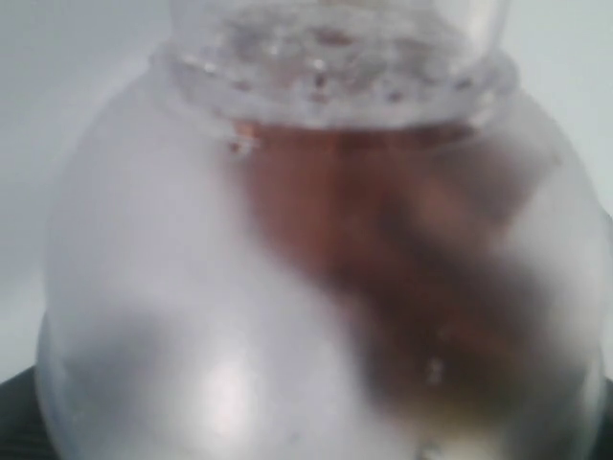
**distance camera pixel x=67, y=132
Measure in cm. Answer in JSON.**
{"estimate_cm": 32.0}

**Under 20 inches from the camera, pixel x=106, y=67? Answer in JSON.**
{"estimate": true}

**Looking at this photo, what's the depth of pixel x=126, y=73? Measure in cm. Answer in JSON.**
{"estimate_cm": 32.4}

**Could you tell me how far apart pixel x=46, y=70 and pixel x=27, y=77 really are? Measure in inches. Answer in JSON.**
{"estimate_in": 0.5}

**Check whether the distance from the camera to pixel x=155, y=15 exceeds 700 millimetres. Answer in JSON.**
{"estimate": false}

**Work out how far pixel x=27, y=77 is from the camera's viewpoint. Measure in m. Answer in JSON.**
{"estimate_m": 0.305}

